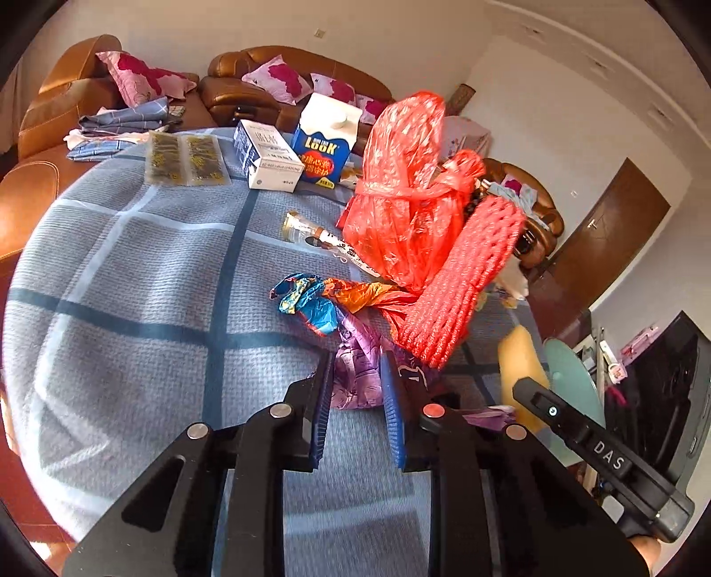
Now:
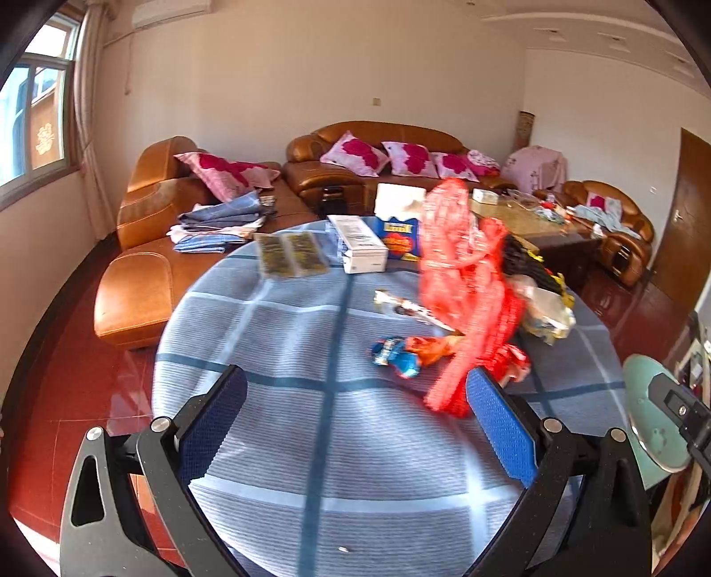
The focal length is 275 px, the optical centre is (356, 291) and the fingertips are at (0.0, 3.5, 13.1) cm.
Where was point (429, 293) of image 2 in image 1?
[361, 226]
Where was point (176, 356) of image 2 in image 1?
[26, 292]
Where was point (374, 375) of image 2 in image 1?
[277, 327]
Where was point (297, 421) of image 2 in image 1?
[172, 396]
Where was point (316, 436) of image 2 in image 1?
[199, 420]
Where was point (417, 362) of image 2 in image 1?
[335, 313]
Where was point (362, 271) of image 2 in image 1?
[269, 188]
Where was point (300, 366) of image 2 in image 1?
[177, 307]
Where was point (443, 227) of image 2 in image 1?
[403, 147]
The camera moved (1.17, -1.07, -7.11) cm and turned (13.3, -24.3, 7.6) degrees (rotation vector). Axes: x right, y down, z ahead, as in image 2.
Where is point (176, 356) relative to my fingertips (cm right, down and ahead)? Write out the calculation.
In image 1: (26, 292)
Lens distortion: too large to triangulate
Depth ≈ 22.1 cm
Right of the camera ≈ -17.5 cm
Down from the camera ≈ 6.3 cm
Offset = (right, down, depth) − fingertips = (-17.5, 6.3, 22.1) − (0.0, 3.5, 13.1) = (-17.5, 2.8, 9.0) cm
Between the fingers? no
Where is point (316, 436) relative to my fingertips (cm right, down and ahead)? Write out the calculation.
In image 1: (199, 420)
Lens distortion: noticeable, but triangulation still works here
With the camera's turn undone = (199, 420) rotated by (-13.3, 24.3, -7.6) degrees = (340, 498)
Shift in y = 498 − 436 = 62 px
Pixels from centre = 498 − 291 = 207 px
Depth = (focal length × move down − pixels from centre × move ahead) ÷ shift = (275 × (-1.07) − 207 × (-7.11)) ÷ 62 = (-294.25 − (-1471.77)) ÷ 62 = 1177.52 ÷ 62 = 19.0 cm
Right of the camera ≈ -3.1 cm
Down from the camera ≈ 11.2 cm
Offset = (right, down, depth) − fingertips = (-3.1, 11.2, 19.0) − (0.0, 3.5, 13.1) = (-3.1, 7.7, 5.9) cm
Between the fingers? no
